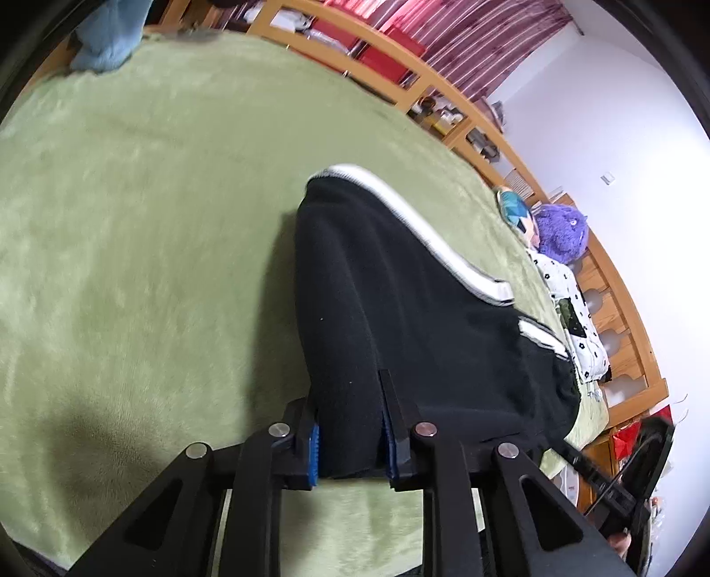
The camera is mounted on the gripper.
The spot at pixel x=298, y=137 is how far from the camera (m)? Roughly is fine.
0.34 meters
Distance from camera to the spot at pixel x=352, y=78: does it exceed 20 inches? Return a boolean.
true
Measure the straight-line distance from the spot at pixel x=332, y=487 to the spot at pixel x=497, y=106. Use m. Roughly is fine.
2.67 meters
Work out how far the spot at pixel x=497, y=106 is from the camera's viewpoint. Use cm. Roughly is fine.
160 centimeters
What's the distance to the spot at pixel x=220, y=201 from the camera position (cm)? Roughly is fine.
20 centimeters
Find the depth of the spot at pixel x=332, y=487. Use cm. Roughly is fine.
14 centimeters
